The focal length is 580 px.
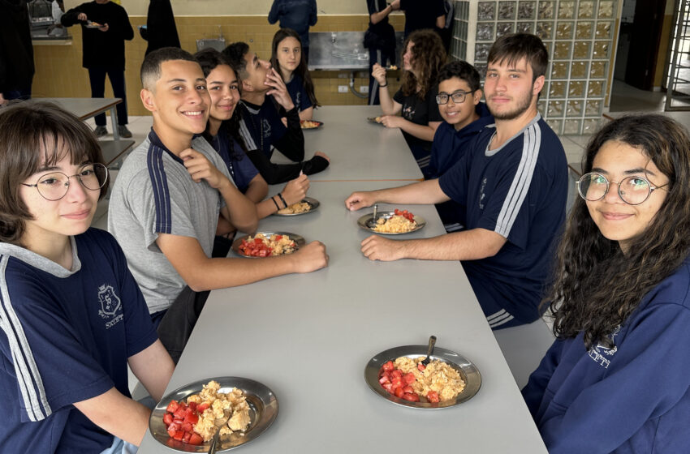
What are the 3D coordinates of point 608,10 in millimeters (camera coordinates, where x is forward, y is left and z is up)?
(6039, -2720, 2242)

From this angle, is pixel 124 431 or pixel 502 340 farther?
pixel 502 340

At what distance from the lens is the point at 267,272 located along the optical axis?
1860 mm

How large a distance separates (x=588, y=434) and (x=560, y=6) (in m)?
5.75

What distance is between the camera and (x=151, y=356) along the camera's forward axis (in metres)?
1.61

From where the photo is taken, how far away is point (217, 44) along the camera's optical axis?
7559mm

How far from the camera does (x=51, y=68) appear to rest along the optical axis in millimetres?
7898

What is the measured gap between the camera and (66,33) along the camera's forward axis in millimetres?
7699

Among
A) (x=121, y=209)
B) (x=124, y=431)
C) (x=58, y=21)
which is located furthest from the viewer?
(x=58, y=21)

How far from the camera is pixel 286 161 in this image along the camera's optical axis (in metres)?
3.48

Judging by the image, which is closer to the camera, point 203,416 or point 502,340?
point 203,416

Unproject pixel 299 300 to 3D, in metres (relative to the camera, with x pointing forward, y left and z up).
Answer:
(1.73, 0.14, -0.22)

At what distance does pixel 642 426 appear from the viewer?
45.8 inches

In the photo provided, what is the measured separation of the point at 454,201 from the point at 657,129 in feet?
5.67

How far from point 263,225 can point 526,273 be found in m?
1.05

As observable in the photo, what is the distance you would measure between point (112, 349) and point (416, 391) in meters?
0.78

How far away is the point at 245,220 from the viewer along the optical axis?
7.52ft

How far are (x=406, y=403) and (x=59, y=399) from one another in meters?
0.71

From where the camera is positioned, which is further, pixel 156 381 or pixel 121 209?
pixel 121 209

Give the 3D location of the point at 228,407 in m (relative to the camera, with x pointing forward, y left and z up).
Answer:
(1.23, 0.24, -0.38)

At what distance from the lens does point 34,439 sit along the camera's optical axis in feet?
4.08

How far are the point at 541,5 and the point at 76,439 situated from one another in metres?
5.96

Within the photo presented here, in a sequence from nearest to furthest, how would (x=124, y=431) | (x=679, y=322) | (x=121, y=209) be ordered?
(x=679, y=322) < (x=124, y=431) < (x=121, y=209)
